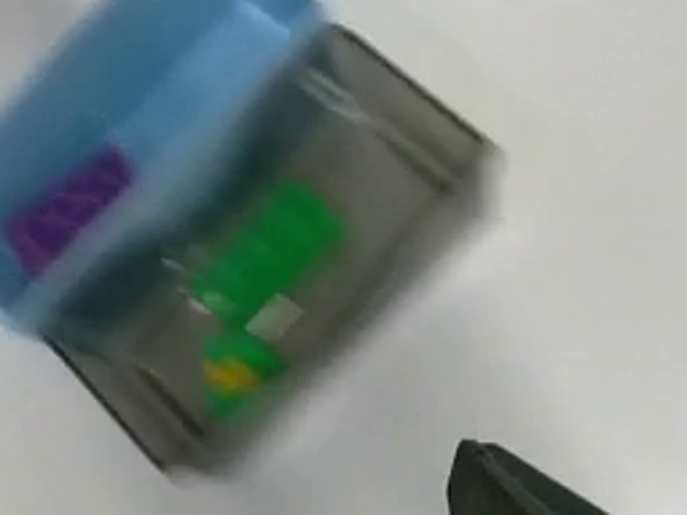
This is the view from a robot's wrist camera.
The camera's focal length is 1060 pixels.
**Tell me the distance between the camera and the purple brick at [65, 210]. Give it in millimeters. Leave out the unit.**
438

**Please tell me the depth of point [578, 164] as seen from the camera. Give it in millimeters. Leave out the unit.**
427

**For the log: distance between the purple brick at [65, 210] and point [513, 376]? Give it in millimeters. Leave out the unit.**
195

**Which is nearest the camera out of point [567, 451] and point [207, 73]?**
point [567, 451]

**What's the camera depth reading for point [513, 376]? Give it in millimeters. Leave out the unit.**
407

